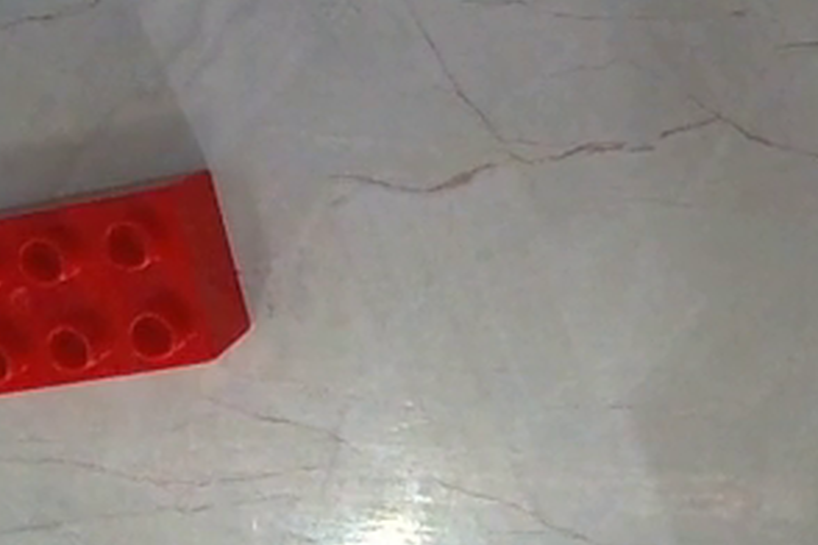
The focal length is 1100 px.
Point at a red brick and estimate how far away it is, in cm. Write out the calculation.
Pixel: (51, 293)
Edge pixels: (35, 209), (72, 383)
Size in pixels = sqrt((72 - 35)^2 + (383 - 209)^2) = 178 px
Actual size: about 3.1 cm
Depth = focal length * actual size / size in pixels = 1100 * 3.1 / 178 = 19.2 cm
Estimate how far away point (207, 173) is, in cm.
20.1
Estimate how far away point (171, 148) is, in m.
0.202
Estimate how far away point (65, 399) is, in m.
0.219
